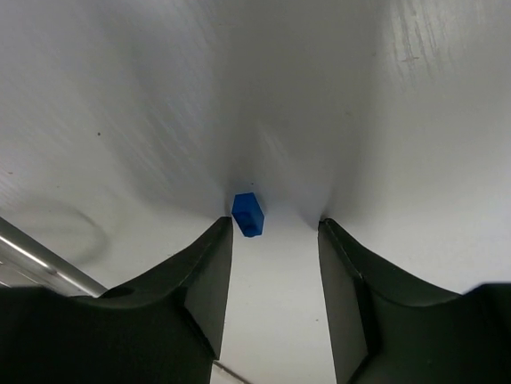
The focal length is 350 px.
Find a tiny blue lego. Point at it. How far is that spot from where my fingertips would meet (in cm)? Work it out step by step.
Where the fingertips would meet: pixel (274, 225), depth ≈ 14.9 cm
Tiny blue lego: pixel (247, 214), depth ≈ 13.6 cm
Forward = object depth - fingertip depth = 13.6 - 14.9 = -1.3 cm
Right of the fingertips ≈ -1.0 cm
Down from the fingertips ≈ -0.6 cm
Straight-line distance = √(forward² + right² + down²) = √((-1.3)² + (-1.0)² + (-0.6)²) = 1.7 cm
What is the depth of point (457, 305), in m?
0.040
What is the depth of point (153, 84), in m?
0.107
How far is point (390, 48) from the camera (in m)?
0.095
